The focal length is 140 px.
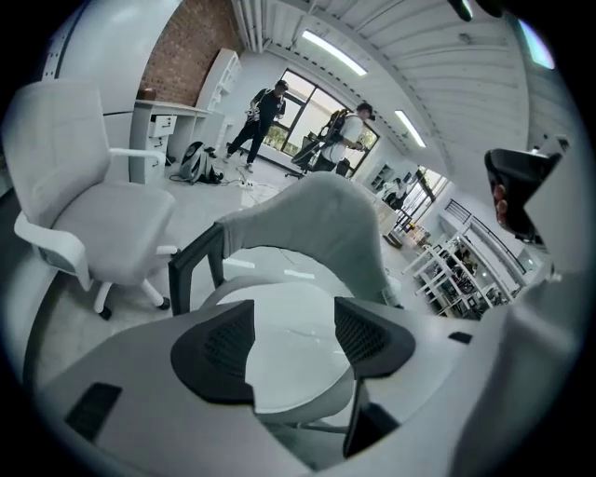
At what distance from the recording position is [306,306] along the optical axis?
37.1 cm

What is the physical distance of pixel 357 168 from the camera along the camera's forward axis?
406.0 centimetres

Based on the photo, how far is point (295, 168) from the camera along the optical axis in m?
3.589

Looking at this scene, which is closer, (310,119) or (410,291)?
(410,291)

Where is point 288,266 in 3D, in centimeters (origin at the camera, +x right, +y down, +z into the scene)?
(-6.7, 24.3, 106.0)

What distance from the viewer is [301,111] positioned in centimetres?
292.3

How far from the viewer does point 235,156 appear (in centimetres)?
243.4

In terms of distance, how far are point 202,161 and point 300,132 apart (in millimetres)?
3139

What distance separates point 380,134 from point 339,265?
4.993m

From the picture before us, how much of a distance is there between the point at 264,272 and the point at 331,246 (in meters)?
0.635

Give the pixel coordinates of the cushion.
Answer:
(280, 374)

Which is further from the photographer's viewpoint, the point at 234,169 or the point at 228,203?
the point at 234,169

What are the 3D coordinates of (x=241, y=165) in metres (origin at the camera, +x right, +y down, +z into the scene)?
(-0.974, -1.238, 2.232)

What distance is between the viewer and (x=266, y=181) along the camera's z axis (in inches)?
86.91

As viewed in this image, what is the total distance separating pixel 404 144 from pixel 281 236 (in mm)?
5796

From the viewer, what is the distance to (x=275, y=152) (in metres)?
3.241

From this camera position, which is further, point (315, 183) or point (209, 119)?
point (209, 119)

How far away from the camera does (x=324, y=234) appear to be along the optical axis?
16.23 inches
